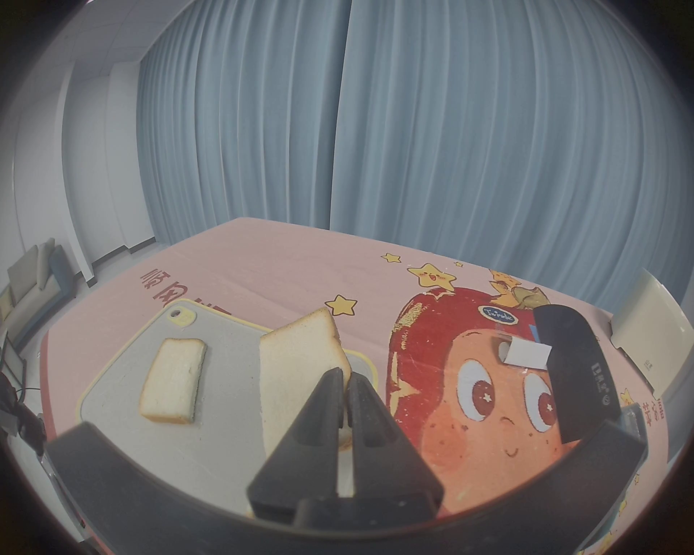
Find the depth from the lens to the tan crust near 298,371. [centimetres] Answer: 9.5
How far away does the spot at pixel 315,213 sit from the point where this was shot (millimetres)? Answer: 922
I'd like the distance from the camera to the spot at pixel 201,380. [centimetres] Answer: 11.9
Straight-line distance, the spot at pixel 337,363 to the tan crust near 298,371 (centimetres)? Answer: 2.3
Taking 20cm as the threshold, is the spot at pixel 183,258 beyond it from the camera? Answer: Yes
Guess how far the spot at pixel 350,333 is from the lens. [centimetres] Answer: 18.5
